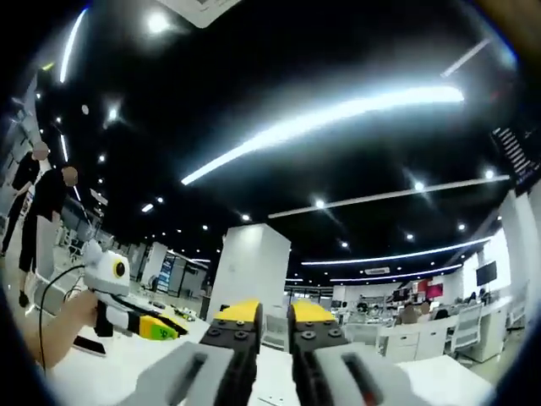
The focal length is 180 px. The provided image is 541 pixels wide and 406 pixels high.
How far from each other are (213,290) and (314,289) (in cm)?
439.3

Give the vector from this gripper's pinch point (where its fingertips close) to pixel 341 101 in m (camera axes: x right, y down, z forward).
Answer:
(0.731, -1.292, 1.410)

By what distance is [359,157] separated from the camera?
216.7 centimetres

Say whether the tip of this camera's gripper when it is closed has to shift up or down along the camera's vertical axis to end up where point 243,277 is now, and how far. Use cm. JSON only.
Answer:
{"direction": "down", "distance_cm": 108.0}

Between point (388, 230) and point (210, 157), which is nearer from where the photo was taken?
point (210, 157)

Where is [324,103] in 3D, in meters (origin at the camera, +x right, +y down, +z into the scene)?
(0.557, -1.223, 1.619)

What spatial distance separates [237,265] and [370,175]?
9.234ft

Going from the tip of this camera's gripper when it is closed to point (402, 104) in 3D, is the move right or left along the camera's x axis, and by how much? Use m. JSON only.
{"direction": "right", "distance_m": 1.050}

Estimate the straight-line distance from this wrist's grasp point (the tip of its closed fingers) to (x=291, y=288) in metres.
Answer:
6.61

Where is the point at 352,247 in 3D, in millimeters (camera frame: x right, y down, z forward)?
(2090, 857, 4361)

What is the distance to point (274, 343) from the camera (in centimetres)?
202.2

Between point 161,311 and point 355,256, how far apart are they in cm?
493.6

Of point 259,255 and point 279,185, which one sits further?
point 259,255

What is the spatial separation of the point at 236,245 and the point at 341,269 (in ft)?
13.15

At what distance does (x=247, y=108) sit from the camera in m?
1.84

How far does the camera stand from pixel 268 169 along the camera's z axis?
2697mm

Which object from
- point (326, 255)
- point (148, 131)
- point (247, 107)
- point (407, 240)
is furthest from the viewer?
point (326, 255)

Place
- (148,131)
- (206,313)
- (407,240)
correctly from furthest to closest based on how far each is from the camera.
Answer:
(407,240) → (206,313) → (148,131)

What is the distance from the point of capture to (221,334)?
0.07m

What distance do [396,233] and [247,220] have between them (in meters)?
3.42

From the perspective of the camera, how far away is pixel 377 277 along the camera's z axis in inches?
228.36

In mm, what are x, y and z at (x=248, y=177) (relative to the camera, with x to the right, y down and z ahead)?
(-418, -628, 2887)

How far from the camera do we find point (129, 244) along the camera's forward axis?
4784mm

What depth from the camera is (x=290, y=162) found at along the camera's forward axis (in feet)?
8.27

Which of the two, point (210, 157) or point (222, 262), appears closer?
point (210, 157)

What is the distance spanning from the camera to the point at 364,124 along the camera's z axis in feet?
5.71

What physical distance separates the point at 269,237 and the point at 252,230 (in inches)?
14.48
